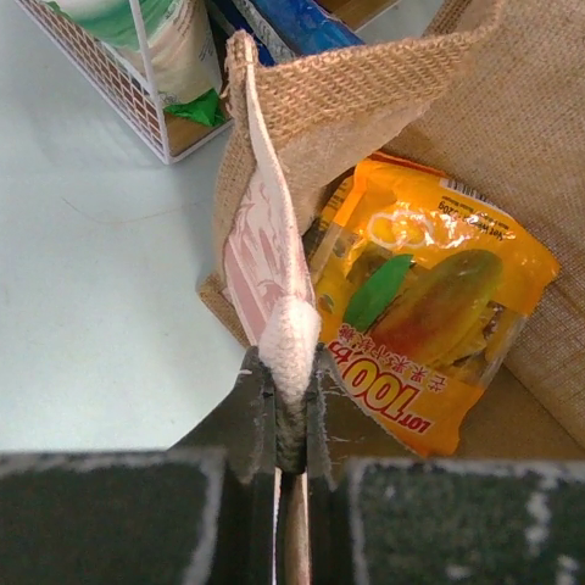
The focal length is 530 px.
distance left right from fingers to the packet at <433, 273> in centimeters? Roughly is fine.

Right: 8 centimetres

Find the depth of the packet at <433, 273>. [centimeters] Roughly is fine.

Approximately 30 centimetres

